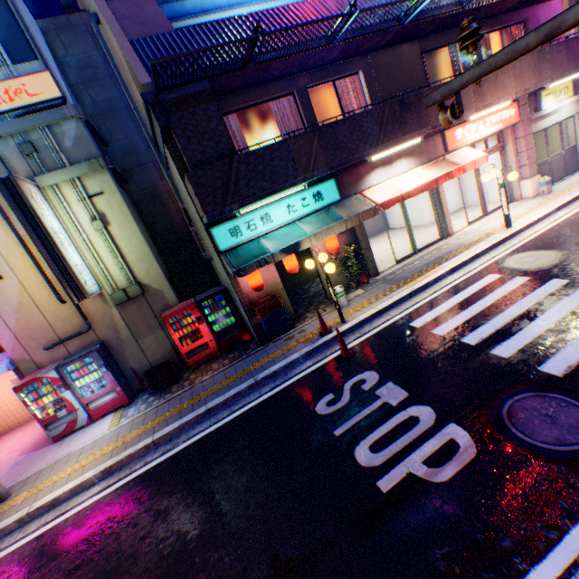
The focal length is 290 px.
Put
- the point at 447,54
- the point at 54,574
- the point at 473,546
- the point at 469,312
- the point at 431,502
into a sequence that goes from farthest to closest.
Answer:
the point at 447,54 > the point at 469,312 > the point at 54,574 > the point at 431,502 > the point at 473,546

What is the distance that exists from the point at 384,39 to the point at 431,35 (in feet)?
8.79

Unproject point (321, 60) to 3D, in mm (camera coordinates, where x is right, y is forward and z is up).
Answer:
(966, 8703, 6895)

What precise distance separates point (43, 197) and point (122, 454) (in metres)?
7.26

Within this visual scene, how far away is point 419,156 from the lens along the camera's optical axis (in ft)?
34.9

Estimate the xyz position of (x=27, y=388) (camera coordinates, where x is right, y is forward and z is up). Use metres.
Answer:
(-7.60, 8.40, -2.87)

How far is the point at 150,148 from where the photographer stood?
37.6 feet

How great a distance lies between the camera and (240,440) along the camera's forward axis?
6.11 meters

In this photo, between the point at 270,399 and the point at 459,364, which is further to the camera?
the point at 270,399

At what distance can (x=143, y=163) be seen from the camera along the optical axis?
11.5 m

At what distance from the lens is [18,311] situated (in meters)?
8.70

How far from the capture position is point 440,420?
4.73 metres

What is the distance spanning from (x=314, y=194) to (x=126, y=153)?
25.2 feet

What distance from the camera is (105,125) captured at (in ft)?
35.7

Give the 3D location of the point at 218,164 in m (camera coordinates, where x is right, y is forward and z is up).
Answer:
(-1.79, 7.31, 3.16)

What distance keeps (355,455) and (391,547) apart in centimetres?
135

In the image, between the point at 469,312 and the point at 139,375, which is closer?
the point at 469,312

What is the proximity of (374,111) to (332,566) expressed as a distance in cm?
1019

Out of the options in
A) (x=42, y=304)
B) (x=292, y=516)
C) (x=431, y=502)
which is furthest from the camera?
(x=42, y=304)

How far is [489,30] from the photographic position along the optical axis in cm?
1123

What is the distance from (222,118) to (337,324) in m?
6.43

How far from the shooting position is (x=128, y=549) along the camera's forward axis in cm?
474
